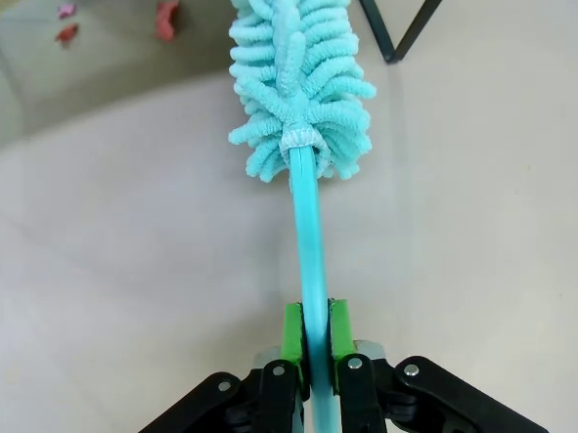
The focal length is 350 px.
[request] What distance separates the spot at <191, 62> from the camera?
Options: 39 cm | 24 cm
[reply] 24 cm
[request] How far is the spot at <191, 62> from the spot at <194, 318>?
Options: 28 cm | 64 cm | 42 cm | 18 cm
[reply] 18 cm
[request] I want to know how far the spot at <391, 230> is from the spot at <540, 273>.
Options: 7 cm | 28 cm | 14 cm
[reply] 14 cm
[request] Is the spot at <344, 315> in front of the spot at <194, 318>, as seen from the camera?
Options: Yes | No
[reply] Yes
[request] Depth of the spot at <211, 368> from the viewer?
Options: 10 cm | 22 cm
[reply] 22 cm
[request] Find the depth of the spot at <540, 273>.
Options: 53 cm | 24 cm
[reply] 24 cm
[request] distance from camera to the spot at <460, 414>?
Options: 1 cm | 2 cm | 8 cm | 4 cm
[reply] 8 cm
